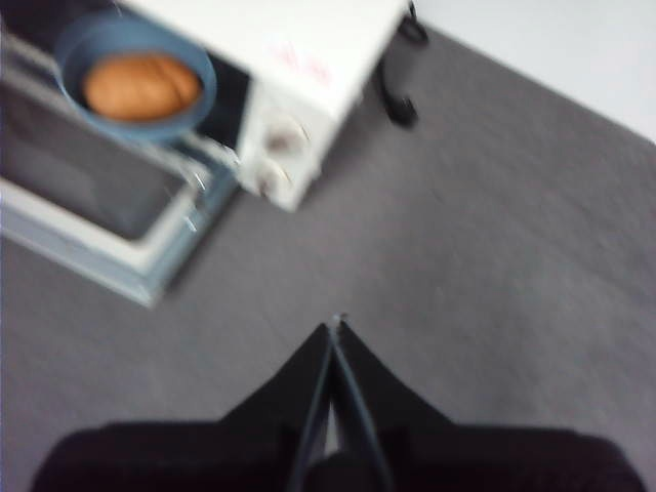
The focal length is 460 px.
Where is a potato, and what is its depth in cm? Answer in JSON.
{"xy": [140, 87], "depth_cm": 36.8}
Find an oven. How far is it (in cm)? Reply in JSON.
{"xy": [297, 60], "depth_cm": 34.4}
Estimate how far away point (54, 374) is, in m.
0.40
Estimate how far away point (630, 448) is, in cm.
55.0
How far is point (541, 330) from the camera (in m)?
0.57
